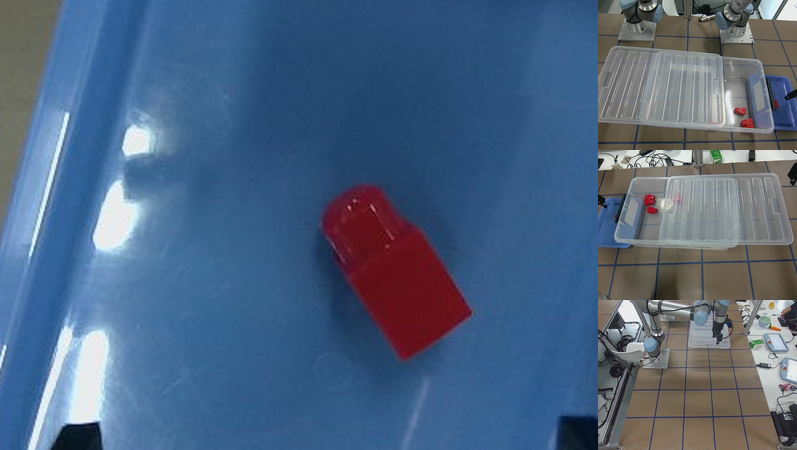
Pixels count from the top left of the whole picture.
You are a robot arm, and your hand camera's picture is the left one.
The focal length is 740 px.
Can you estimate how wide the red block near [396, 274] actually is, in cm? 2.9 cm.
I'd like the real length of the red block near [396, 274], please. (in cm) 5.9 cm.
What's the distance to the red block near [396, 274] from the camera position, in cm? 24.8 cm.
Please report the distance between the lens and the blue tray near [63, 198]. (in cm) 24.6 cm.
